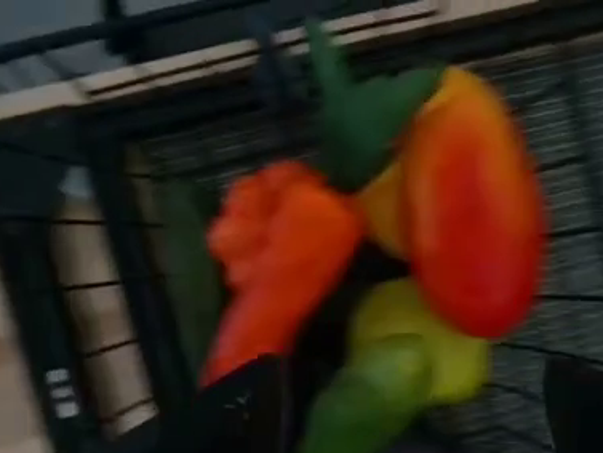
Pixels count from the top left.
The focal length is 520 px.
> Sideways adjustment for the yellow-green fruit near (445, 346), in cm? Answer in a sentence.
Lining my fingers up with the yellow-green fruit near (445, 346) takes a sideways move of 2.2 centimeters right.
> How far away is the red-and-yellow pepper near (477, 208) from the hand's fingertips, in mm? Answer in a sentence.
Distance from the claw tips to the red-and-yellow pepper near (477, 208) is estimated at 110 millimeters.
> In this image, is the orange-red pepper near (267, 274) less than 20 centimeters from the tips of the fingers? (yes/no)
yes
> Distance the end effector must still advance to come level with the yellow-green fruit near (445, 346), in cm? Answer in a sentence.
In the gripper's forward direction, the gap from the tips to the yellow-green fruit near (445, 346) measures 12.7 centimeters.
